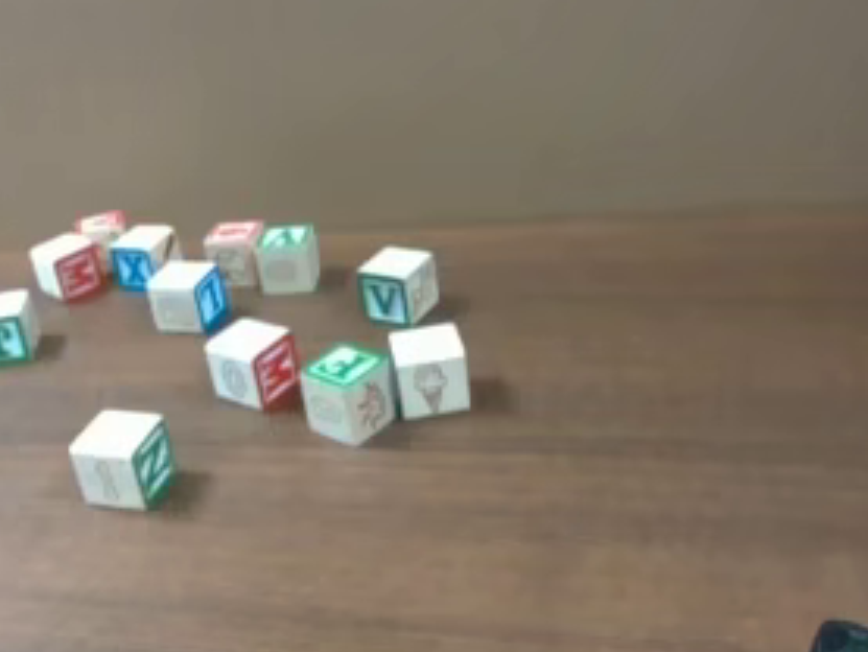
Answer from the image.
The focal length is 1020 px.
The width of the cat cube at (343, 380) is 38 mm.
The neighbour cube at (399, 277) lies at roughly 516 mm from the camera.
The Euclidean distance from the neighbour cube at (399, 277) to the red-faced cube at (64, 255) measures 220 mm.
